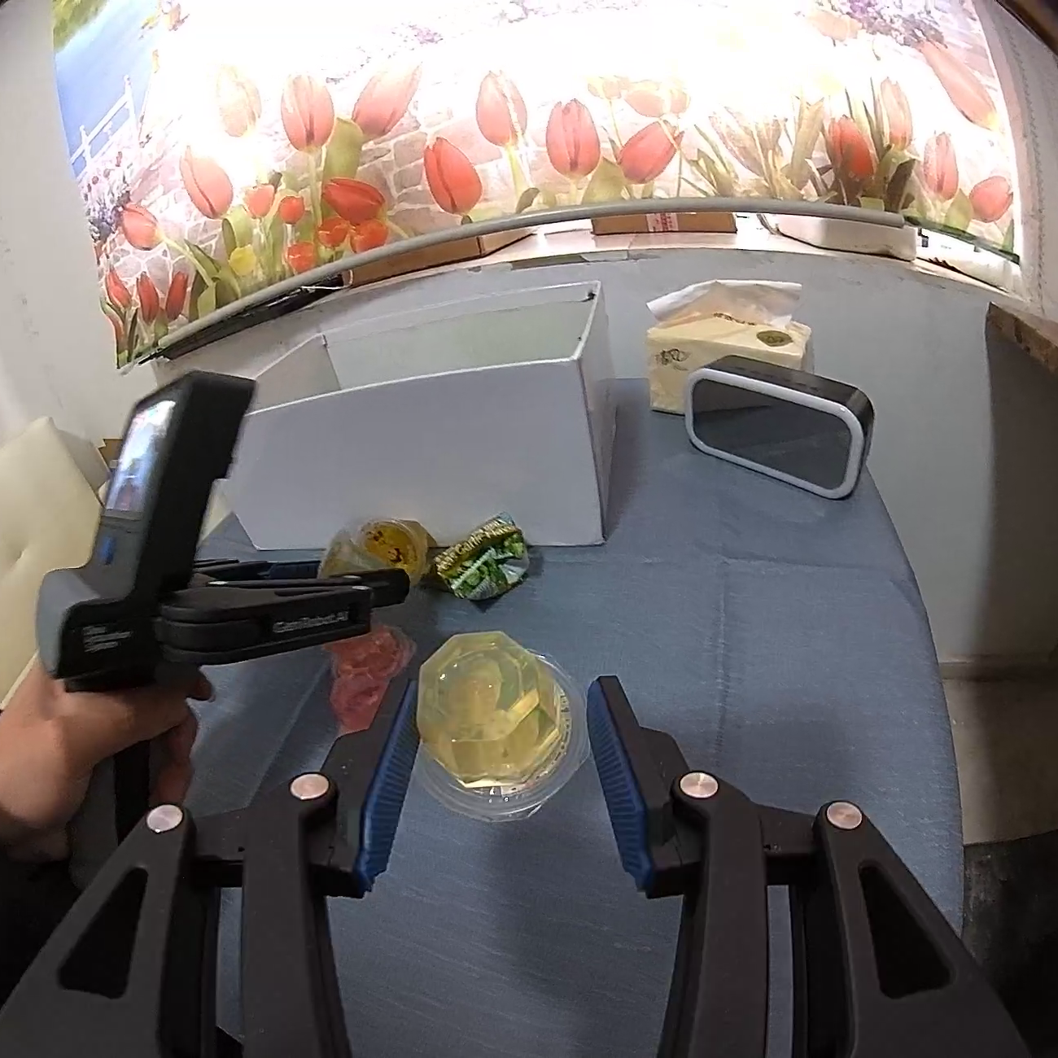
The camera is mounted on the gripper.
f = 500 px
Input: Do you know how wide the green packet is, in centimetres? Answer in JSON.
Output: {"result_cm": 5.0}
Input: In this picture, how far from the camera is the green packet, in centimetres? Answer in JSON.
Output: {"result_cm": 27.6}
